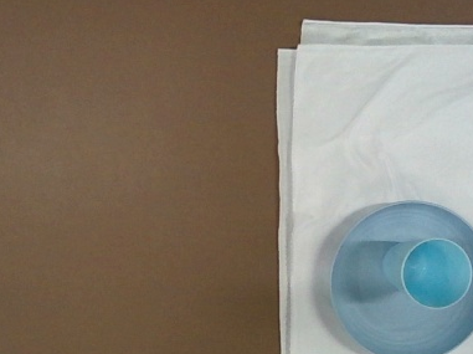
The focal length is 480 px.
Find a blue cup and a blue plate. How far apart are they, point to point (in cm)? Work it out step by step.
Blue cup: pixel (436, 273), depth ~ 55.9 cm
Blue plate: pixel (376, 318), depth ~ 59.9 cm
Offset across the image ~ 8.2 cm
Depth offset = 59.9 - 55.9 = 4.0 cm
Total distance = sqrt(offset across the image**2 + depth offset**2) = sqrt(8.2**2 + 4.0**2) = 9.1 cm
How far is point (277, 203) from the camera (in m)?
0.606
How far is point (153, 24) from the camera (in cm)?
59.9
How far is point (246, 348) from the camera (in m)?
0.614
